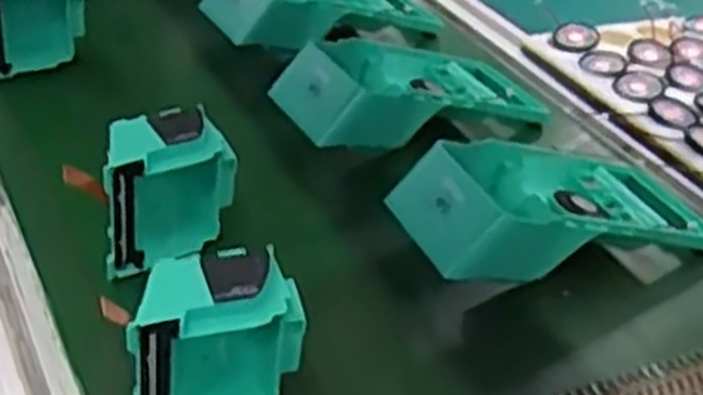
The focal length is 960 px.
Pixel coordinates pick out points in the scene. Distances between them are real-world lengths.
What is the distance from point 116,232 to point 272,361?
11.8 cm

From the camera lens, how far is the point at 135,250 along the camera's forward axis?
507 mm

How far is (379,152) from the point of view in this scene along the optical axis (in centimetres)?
63.3

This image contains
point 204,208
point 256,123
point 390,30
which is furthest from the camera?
point 390,30

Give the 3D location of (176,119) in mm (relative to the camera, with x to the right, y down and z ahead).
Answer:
(-94, -42, 509)

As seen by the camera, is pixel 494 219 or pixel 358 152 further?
pixel 358 152

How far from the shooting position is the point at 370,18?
0.749 m

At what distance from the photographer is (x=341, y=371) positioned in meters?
0.464

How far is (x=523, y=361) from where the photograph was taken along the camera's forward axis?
0.499 meters

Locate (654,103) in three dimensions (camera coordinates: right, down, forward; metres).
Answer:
(0.214, -0.067, 0.700)

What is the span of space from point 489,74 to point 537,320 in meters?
0.273

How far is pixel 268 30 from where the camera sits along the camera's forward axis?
71.3 centimetres

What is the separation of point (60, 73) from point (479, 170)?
31.6 cm

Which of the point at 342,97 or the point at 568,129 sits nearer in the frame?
the point at 342,97

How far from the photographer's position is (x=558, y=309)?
532mm

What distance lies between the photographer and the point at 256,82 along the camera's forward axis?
0.682 metres

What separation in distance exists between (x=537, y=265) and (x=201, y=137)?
193 mm

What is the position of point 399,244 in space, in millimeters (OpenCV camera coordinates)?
(27, 27, 551)

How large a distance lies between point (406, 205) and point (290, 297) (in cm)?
14.7

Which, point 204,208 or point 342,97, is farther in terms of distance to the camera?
point 342,97

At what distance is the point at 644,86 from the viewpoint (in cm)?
71.9

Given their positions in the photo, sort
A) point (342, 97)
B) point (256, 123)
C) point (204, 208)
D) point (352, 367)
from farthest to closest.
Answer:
point (256, 123)
point (342, 97)
point (204, 208)
point (352, 367)

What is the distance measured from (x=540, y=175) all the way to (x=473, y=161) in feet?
0.145
